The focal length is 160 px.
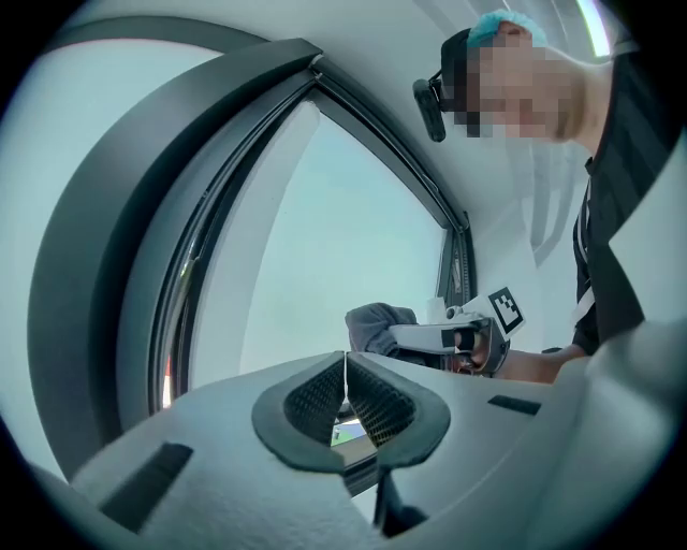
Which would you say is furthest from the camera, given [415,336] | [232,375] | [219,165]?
[232,375]

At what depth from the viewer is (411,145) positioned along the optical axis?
1.299 feet

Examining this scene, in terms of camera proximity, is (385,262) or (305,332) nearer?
(305,332)

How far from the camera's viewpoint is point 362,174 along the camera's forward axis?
417mm

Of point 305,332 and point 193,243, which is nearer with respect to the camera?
point 193,243

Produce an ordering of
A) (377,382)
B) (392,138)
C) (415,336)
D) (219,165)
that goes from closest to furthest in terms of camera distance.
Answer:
(377,382), (415,336), (219,165), (392,138)

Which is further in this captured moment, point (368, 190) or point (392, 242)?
point (392, 242)

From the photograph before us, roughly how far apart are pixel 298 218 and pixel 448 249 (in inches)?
26.72

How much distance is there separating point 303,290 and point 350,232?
0.183 metres

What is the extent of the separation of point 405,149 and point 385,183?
0.118 m

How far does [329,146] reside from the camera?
35.4cm

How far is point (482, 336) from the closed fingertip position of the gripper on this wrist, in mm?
167

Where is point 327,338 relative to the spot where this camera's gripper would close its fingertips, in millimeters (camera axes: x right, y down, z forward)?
(-44, 99, 250)

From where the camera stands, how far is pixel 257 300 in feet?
0.910

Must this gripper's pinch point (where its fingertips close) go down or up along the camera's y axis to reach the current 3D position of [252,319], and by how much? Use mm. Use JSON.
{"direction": "down", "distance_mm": 32}

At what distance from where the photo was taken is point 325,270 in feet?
1.176

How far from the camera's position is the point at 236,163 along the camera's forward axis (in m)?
0.198

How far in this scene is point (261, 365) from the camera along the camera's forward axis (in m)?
0.275

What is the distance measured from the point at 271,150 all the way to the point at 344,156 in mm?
195

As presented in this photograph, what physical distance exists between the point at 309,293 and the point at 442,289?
59.6 cm

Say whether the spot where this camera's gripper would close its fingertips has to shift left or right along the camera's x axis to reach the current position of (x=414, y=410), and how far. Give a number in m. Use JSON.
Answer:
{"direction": "right", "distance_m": 0.020}

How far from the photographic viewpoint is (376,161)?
449 millimetres

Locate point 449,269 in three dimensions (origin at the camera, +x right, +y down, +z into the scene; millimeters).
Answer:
(474, -20, 652)

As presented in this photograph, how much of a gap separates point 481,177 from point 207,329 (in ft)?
3.180

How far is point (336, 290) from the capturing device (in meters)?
0.374

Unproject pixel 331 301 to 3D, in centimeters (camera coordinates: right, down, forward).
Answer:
(-2.8, 6.4, 36.6)

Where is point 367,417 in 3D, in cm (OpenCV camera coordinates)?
(1.5, 9.0, 8.1)
